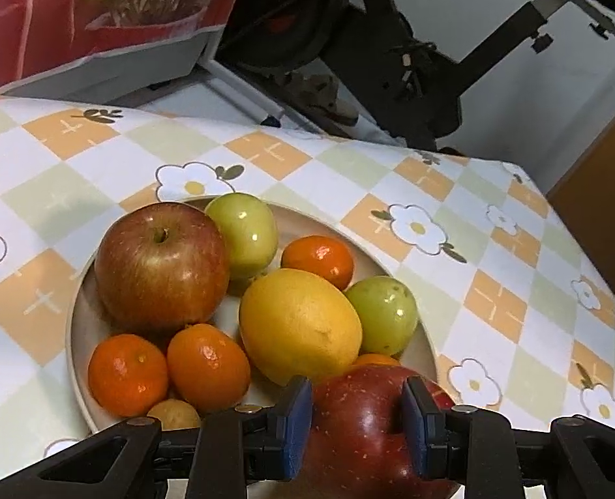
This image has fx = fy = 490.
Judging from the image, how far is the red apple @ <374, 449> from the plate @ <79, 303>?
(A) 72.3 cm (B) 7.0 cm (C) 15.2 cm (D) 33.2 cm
C
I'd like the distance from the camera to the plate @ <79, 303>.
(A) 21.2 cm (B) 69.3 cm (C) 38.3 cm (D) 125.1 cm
A
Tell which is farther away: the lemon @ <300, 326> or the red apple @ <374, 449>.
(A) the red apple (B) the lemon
B
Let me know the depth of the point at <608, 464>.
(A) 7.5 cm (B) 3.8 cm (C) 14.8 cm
A
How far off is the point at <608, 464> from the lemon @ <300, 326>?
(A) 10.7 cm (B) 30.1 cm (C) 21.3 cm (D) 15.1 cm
D
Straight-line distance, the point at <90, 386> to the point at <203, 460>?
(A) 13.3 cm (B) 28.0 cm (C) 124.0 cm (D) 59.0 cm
A
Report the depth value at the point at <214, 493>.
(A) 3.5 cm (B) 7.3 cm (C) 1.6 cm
B
